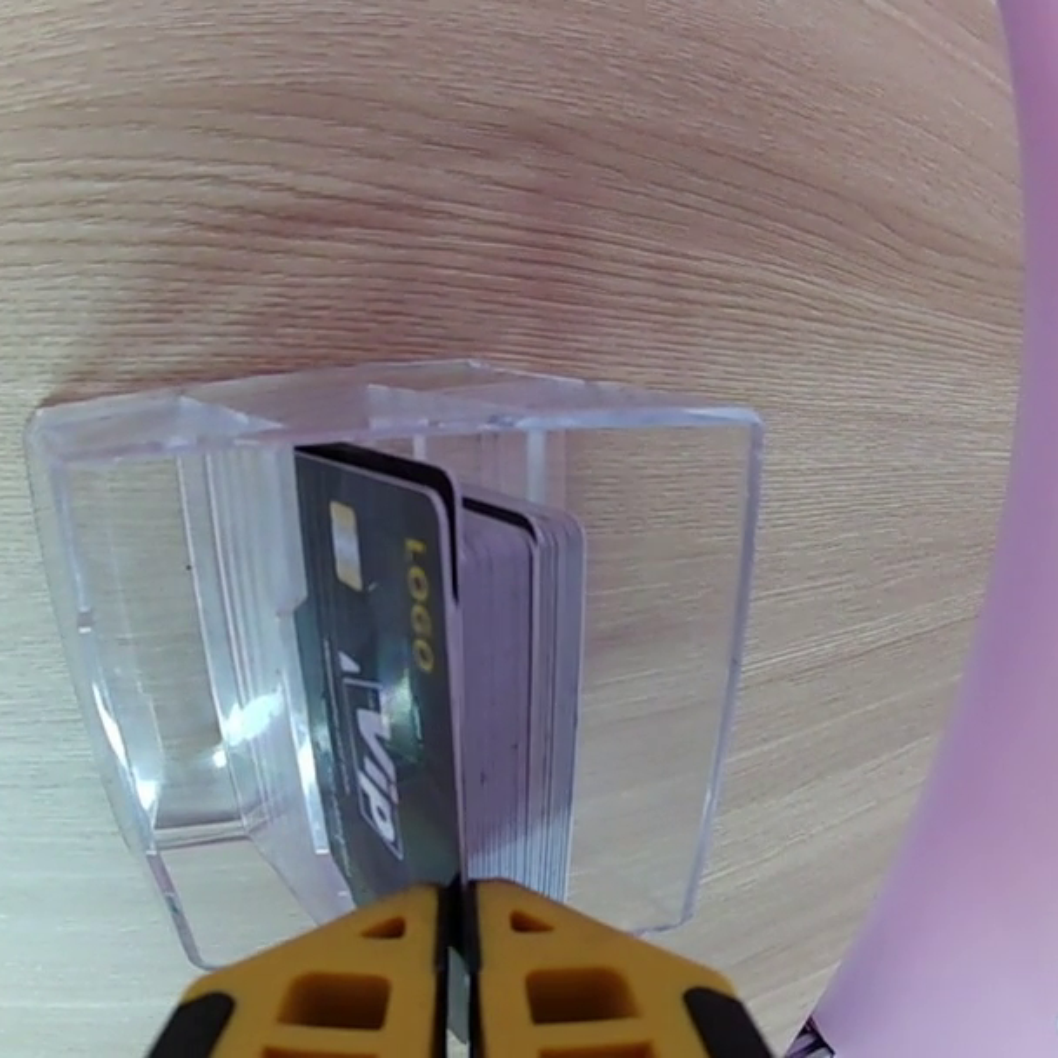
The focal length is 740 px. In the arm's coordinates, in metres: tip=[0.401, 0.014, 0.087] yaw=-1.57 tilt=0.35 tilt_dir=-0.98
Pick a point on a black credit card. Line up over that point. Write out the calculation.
Black credit card: at (378, 615)
Spot straight below the gripper: (445, 856)
Error right in the image ≈ -0.006 m
Error up in the image ≈ 0.036 m
Image right, in the arm's axes = (cos(yaw), sin(yaw)) = (cos(-1.57), sin(-1.57)) = (0.001, -1.000)
Image up, in the arm's axes = (-sin(yaw), cos(yaw)) = (1.000, 0.001)
Move = error right × image right + error up × image up = -0.006 × (0.001, -1.000) + 0.036 × (1.000, 0.001) = (0.036, 0.006) m
Goal = tip + move = (0.401, 0.014) + (0.036, 0.006) = (0.437, 0.020) m
Distance to move = √(0.036² + 0.006²) = 0.036 m
Lined up before the move (within 0.02 m)? 0.036 ≥ 0.02, so no
